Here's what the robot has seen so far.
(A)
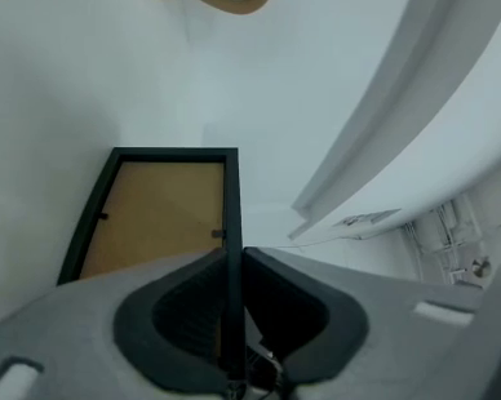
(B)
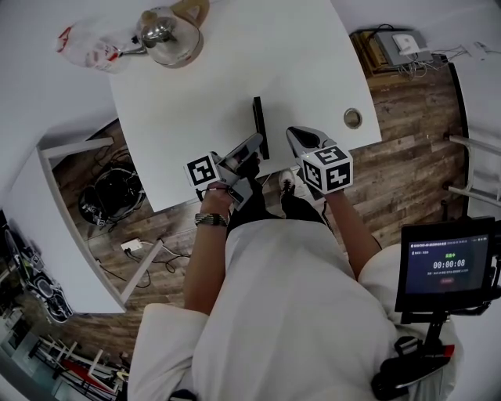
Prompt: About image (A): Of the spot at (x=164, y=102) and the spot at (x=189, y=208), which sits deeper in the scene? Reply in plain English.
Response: the spot at (x=164, y=102)

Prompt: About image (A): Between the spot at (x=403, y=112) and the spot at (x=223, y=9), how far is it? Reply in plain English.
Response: ~25.8 in

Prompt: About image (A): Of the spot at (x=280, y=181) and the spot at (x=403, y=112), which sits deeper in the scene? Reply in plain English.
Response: The spot at (x=280, y=181).

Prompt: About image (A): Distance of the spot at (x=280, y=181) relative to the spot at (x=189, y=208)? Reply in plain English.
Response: It's about 38.9 in.

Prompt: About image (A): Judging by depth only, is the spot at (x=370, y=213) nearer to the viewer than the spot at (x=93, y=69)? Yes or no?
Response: no

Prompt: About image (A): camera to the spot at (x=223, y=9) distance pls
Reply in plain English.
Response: 9.2 in from the camera.

